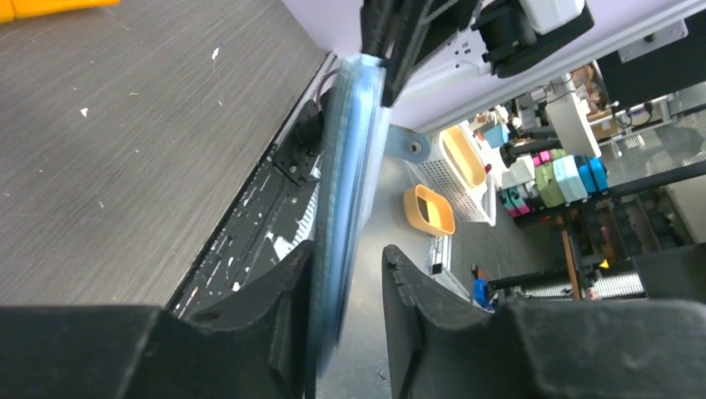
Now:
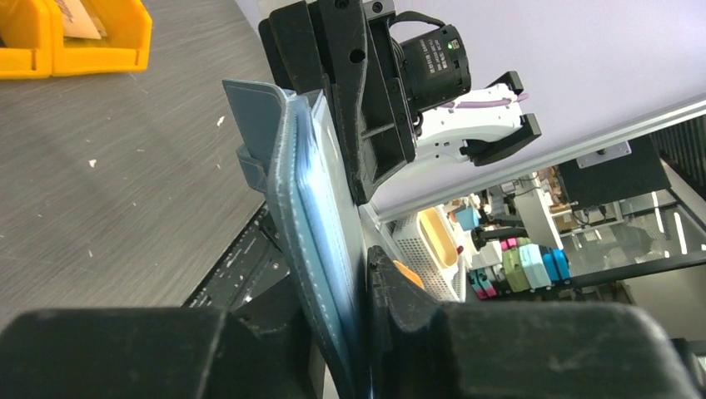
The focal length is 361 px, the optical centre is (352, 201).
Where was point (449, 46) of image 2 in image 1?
out of view
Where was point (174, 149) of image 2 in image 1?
[169, 89]
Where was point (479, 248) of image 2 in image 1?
[508, 165]
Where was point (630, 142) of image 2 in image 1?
[687, 21]
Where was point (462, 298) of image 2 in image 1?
[492, 218]
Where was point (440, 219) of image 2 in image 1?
[465, 138]
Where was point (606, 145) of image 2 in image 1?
[657, 28]
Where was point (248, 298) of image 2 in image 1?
[269, 236]
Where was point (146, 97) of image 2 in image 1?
[128, 35]
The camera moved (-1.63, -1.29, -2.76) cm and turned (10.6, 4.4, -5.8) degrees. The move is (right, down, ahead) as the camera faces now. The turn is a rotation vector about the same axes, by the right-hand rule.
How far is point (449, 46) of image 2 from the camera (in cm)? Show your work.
In image 1: out of view, so can't triangulate
Estimated depth ≈ 26.9 cm
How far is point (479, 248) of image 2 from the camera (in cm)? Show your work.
In image 1: (508, 165)
Lens distortion: small
Without the rotation = (508, 165) rotated by (-10.6, -4.4, 5.8) degrees = (476, 246)
Shift in x = 476 − 479 = -3 px, too small to triangulate
Estimated depth ≈ 160.5 cm
